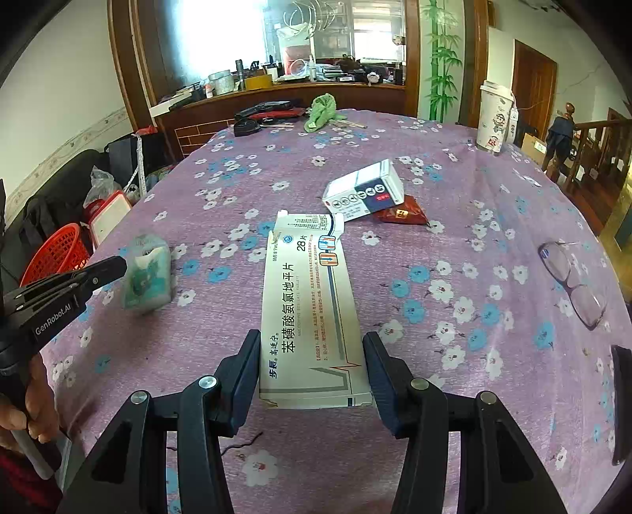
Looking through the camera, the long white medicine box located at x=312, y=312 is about 0.12 meters away.
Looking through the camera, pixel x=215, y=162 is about 0.42 meters away.
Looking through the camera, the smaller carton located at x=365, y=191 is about 0.22 meters away.
